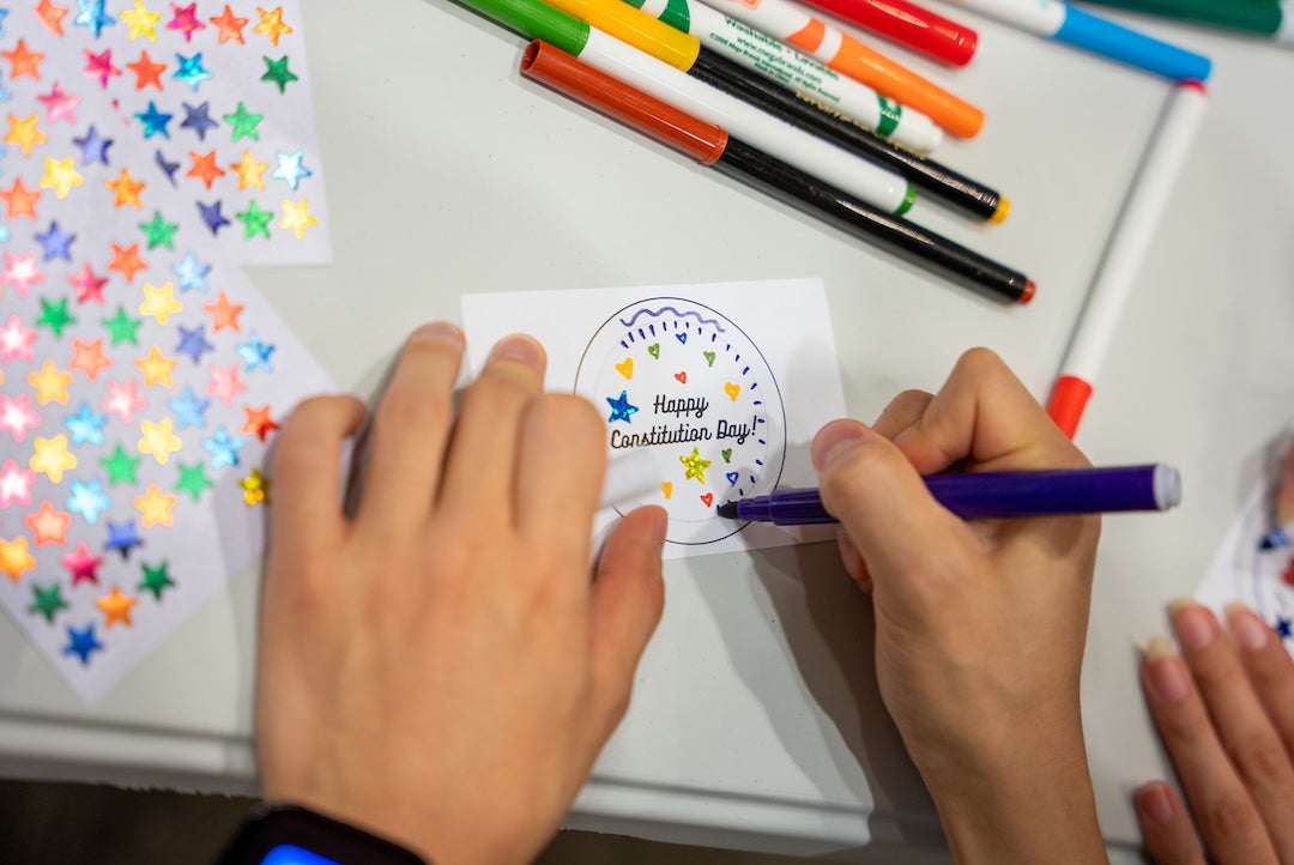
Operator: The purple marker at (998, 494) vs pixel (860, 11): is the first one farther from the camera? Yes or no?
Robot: no
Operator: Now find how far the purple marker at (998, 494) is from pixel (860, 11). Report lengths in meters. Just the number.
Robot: 0.199
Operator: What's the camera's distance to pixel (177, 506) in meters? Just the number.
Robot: 0.366
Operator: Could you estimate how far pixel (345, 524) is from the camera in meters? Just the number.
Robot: 0.356
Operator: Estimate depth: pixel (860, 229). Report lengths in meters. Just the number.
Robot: 0.450
